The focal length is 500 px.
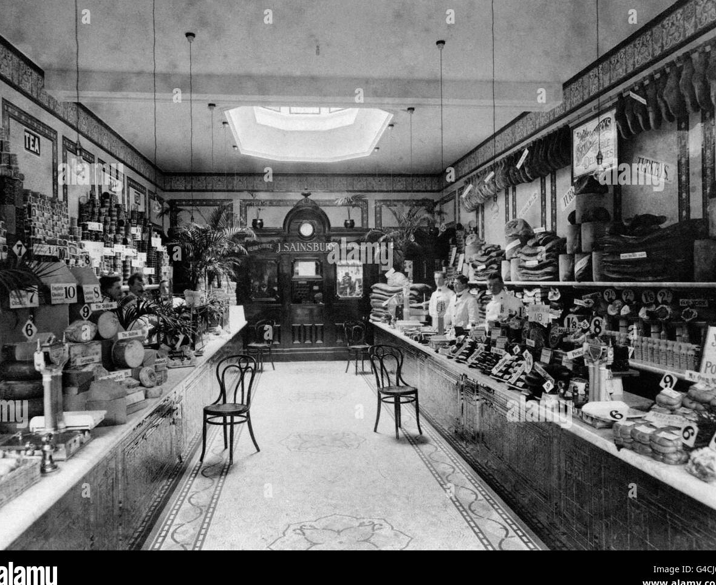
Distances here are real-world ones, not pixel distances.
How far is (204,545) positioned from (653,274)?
3579mm

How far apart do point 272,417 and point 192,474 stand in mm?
1829

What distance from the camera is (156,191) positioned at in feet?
32.1

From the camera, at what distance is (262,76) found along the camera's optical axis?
17.9ft

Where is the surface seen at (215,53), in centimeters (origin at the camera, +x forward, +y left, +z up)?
(481, 138, 233)

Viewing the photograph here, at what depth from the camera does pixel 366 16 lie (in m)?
4.16

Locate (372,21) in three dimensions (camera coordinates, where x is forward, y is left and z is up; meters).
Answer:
(4.24, -0.12, 2.33)

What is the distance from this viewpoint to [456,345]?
5.33m

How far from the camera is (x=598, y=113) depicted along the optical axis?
4.93 meters

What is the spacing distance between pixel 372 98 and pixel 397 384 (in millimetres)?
3223

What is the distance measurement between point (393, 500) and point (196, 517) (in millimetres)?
1397

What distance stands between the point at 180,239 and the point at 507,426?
6455mm

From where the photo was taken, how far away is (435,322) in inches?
277

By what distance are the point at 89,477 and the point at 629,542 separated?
8.15 ft

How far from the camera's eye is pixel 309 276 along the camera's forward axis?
33.6ft

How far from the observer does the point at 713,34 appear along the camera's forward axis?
355cm

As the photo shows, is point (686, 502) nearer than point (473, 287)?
Yes

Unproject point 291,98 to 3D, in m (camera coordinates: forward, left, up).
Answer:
(5.55, 0.74, 2.18)

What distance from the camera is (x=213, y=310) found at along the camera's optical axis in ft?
22.3

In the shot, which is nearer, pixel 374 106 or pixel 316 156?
pixel 374 106
